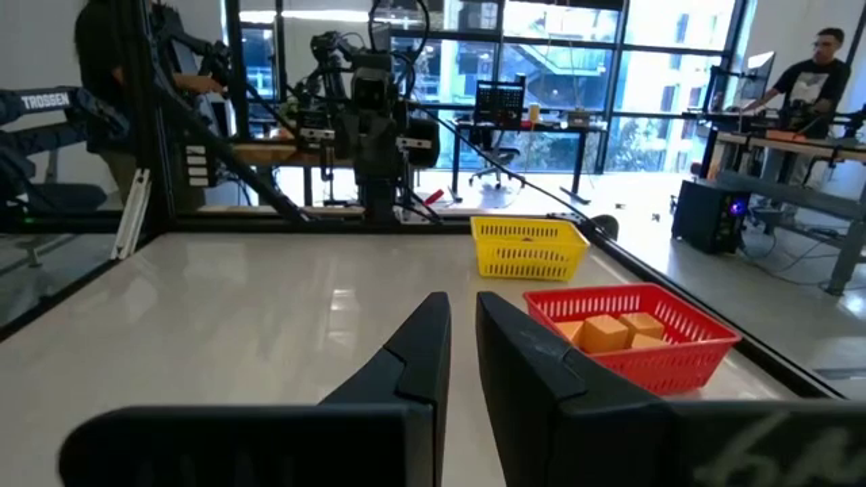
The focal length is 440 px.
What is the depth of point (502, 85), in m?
4.208
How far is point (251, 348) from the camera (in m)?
0.409
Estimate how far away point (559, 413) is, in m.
0.060
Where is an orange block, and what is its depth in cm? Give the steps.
Pixel: (605, 332)
Endpoints: (582, 334), (628, 334)
Size in the image = 628 - 582 = 46 px
Physical size ≈ 4.1 cm
Distance from the camera = focal length · physical size / size in the image = 440 · 4.1 / 46 = 39.2 cm
